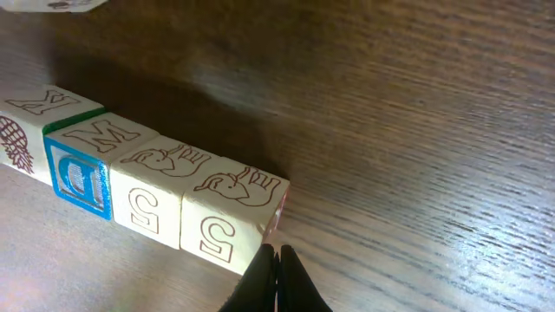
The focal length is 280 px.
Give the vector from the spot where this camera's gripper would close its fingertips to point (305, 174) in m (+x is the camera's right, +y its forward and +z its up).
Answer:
(0.012, 0.016, 0.027)

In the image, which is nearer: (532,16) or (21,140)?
(532,16)

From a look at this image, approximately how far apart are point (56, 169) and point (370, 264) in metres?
0.13

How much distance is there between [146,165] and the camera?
10.1 centimetres

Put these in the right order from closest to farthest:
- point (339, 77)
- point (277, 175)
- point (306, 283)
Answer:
1. point (306, 283)
2. point (339, 77)
3. point (277, 175)

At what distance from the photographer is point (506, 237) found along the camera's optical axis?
0.317 feet

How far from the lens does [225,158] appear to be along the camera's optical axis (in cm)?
11.6

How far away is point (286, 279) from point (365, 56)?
68 millimetres

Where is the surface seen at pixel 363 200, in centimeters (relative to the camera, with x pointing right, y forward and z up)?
(3.4, 10.8, -1.7)

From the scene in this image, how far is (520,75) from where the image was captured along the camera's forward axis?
0.08m

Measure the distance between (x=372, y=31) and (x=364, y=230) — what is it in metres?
0.07

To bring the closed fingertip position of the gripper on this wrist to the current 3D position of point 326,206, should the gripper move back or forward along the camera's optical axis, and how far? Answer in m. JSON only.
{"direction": "forward", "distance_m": 0.019}

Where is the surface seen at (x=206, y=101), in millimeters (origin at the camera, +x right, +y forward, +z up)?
(-27, 111, 21)

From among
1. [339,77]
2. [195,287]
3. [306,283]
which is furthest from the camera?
[195,287]

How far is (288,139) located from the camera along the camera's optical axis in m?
0.11

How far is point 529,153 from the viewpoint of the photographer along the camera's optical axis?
83mm

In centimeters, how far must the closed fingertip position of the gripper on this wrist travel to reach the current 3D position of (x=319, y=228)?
3.2

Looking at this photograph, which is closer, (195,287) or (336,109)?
(336,109)

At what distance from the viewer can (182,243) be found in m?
0.10

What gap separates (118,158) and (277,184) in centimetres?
5.9

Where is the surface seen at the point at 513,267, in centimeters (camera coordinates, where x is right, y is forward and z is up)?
(8.6, 10.0, -4.0)

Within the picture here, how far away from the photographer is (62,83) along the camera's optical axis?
0.430 ft

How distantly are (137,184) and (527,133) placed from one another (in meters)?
0.12

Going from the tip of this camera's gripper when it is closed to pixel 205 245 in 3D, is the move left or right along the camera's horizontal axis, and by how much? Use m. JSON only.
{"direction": "left", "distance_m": 0.024}

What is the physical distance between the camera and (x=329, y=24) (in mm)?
86

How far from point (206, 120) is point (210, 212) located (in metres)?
0.04

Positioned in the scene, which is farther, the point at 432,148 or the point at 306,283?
the point at 432,148
